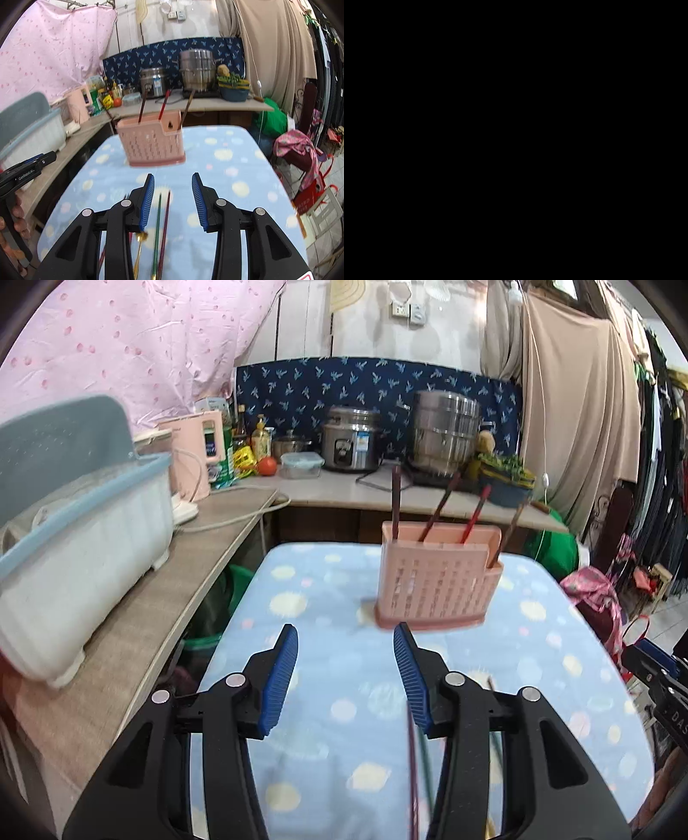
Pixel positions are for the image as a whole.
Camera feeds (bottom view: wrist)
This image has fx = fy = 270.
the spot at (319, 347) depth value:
1.013 meters
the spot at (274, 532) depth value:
0.917 meters
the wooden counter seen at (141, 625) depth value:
0.267 meters
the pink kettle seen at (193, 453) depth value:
0.580 meters
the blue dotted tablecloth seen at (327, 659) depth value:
0.335 meters
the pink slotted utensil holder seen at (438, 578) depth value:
0.333 meters
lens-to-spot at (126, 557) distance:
0.270 meters
